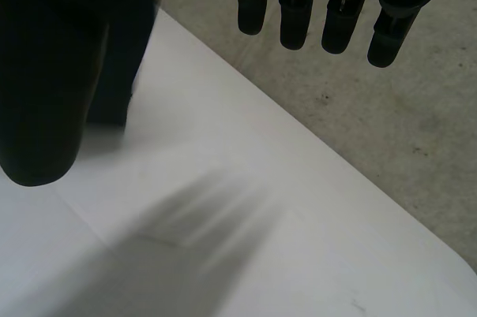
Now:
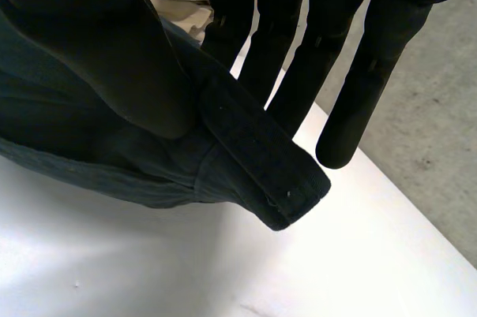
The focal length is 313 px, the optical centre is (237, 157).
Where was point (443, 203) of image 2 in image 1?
[344, 133]
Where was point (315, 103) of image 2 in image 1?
[219, 56]
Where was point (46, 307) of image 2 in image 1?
out of view
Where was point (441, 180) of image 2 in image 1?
[340, 111]
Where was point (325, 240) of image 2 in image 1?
[230, 172]
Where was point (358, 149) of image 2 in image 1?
[265, 95]
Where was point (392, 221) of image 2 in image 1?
[299, 153]
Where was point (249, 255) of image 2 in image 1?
[145, 191]
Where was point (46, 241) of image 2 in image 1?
out of view
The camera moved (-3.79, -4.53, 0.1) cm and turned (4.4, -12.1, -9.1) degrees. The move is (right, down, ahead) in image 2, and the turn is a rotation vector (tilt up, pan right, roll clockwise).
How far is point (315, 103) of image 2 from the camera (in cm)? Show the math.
In image 1: (219, 56)
Lens distortion: small
With the camera's turn undone = (219, 56) rotated by (-4.4, 12.1, 9.1) degrees = (299, 84)
Parallax in y = 84 - 103 = -19 px
Pixels from centre = 84 - 157 = -73 px
Depth = (focal length · move down - pixels from centre · move ahead) / parallax = (313 · (-4.53) - (-73) · 0.1) / (-19) = (-1417.89 - (-7.3)) / (-19) = -1410.59 / (-19) = 74.2 cm
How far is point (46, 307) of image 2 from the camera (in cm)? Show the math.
In image 1: out of view, so can't triangulate
Depth by eye ≈ 17.1 cm
